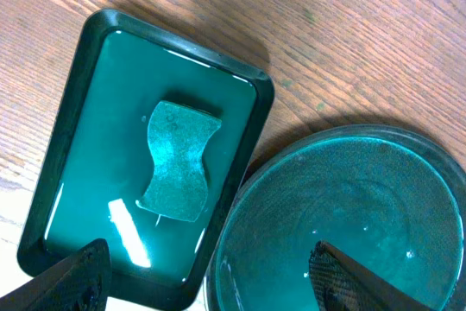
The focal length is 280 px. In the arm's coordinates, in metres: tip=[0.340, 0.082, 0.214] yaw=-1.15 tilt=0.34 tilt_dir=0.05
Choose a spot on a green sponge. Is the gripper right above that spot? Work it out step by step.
Green sponge: pixel (183, 126)
Spot straight below the gripper: (185, 162)
Offset right in the image ≈ -0.002 m
Offset up in the image ≈ 0.037 m
Image right, in the arm's axes = (cos(yaw), sin(yaw)) = (cos(-1.15), sin(-1.15)) = (0.408, -0.913)
Image up, in the arm's axes = (-sin(yaw), cos(yaw)) = (0.913, 0.408)
Move = offset right × image right + offset up × image up = -0.002 × (0.408, -0.913) + 0.037 × (0.913, 0.408) = (0.033, 0.017) m
Target = tip + move = (0.340, 0.082) + (0.033, 0.017) = (0.373, 0.099) m
Length of the move = √(0.033² + 0.017²) = 0.037 m
Lined up (within 0.02 m)? 0.037 ≥ 0.02, so no
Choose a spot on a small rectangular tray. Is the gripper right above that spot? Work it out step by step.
Small rectangular tray: pixel (135, 288)
Spot straight below the gripper: (185, 162)
Offset right in the image ≈ -0.057 m
Offset up in the image ≈ -0.147 m
Image right, in the arm's axes = (cos(yaw), sin(yaw)) = (cos(-1.15), sin(-1.15)) = (0.408, -0.913)
Image up, in the arm's axes = (-sin(yaw), cos(yaw)) = (0.913, 0.408)
Move = offset right × image right + offset up × image up = -0.057 × (0.408, -0.913) + (-0.147) × (0.913, 0.408) = (-0.157, -0.008) m
Target = tip + move = (0.340, 0.082) + (-0.157, -0.008) = (0.183, 0.074) m
Length of the move = √((-0.157)² + (-0.008)²) = 0.157 m
Lined up (within 0.02 m)? 0.157 ≥ 0.02, so no
